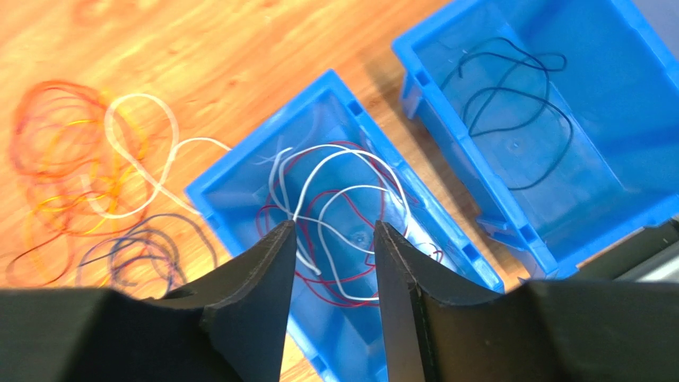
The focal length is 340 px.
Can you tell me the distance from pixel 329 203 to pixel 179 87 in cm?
22.0

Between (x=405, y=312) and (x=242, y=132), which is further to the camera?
(x=242, y=132)

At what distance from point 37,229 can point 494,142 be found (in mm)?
534

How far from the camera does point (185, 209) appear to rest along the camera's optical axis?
1.274ft

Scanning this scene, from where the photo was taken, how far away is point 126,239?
0.396 m

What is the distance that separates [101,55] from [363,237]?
14.77 inches

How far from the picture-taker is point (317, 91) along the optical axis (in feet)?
0.851

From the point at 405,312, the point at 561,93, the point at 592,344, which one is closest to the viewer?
the point at 592,344

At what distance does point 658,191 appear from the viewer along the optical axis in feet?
0.974

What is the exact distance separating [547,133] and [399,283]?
0.337 meters

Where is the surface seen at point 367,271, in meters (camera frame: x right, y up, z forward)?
(0.034, -0.086, 0.362)

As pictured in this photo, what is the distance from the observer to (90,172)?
1.320ft

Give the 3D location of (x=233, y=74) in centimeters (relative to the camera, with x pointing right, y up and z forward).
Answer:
(-11.4, 13.0, 38.5)

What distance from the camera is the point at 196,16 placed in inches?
15.39

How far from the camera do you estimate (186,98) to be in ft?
1.282

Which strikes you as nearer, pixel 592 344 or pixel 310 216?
pixel 592 344

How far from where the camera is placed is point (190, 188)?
0.887ft

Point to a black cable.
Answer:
(510,103)
